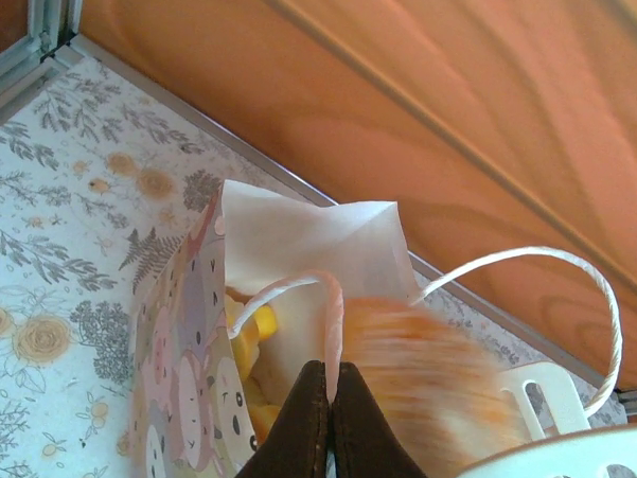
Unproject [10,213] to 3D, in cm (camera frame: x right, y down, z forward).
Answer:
(-28.1, -2.3, 37.5)

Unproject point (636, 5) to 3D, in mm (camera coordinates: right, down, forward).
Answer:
(285, -209, 366)

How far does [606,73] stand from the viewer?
0.414m

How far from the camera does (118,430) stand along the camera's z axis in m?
0.351

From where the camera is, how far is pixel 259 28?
464 millimetres

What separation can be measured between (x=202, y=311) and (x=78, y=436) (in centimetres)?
24.9

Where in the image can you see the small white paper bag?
[176, 377]

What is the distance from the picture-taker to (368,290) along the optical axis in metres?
0.255

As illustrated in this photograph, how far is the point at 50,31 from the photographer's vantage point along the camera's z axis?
0.495 metres

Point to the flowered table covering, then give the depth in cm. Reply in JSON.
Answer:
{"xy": [55, 229], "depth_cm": 39.0}

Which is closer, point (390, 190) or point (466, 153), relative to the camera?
point (466, 153)

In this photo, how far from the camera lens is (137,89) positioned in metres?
0.507

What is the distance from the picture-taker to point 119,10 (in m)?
0.486

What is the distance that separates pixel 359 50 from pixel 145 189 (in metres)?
0.283

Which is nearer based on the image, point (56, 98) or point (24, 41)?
point (56, 98)

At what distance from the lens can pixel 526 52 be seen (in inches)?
16.46

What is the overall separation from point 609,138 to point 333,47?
332 mm

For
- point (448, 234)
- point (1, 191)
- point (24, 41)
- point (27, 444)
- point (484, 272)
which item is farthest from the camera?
point (484, 272)

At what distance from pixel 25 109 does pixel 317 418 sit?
0.492 metres
